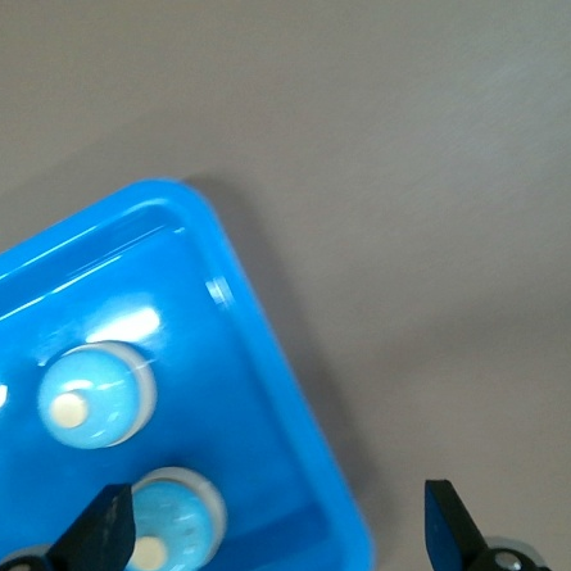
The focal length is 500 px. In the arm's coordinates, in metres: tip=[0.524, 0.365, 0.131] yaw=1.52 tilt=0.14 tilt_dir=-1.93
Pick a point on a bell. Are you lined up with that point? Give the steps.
Bell: pixel (170, 524)
Where the gripper would land: (321, 391)
Offset right in the picture ~ -0.082 m
Offset up in the picture ~ -0.068 m
Picture right, in the arm's axes = (cos(yaw), sin(yaw)) = (cos(1.52), sin(1.52)) = (0.051, 0.999)
Picture up, in the arm's axes = (-sin(yaw), cos(yaw)) = (-0.999, 0.051)
Move = offset right * picture right + offset up * picture up = -0.082 * (0.051, 0.999) + (-0.068) * (-0.999, 0.051) = (0.064, -0.085) m
New position = tip + move = (0.524, 0.365) + (0.064, -0.085) = (0.588, 0.280) m
Distance to move = sqrt(0.064**2 + (-0.085)**2) = 0.106 m
Lined up (within 0.02 m)? 0.106 >= 0.02, so no
